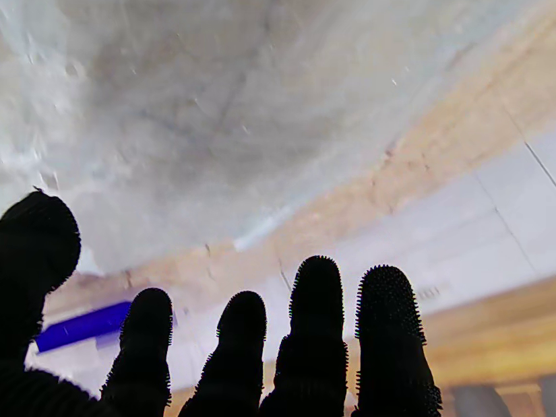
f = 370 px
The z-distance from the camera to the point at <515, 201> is 15.7 inches.
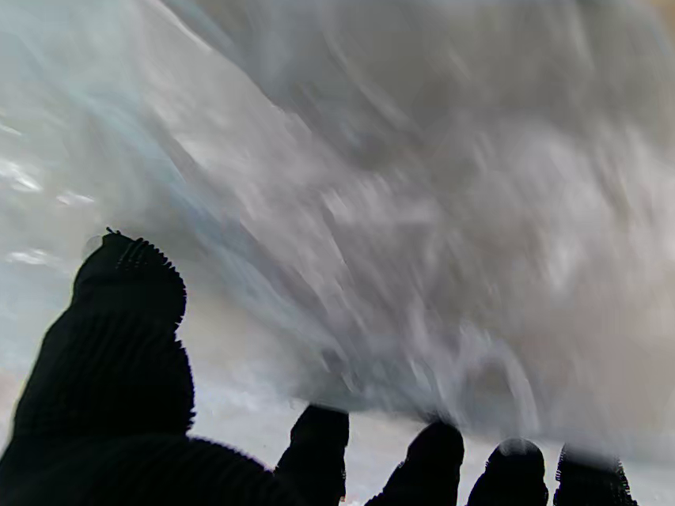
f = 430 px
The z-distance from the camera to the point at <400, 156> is 3.0 inches.
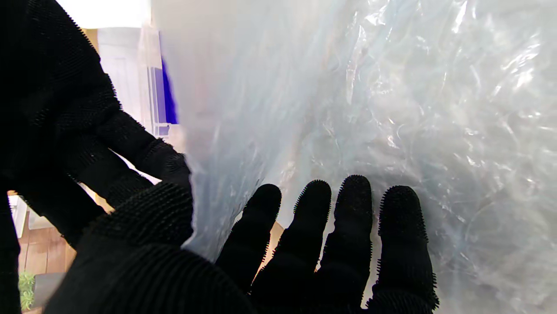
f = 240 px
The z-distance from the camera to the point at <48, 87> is 4.5 inches.
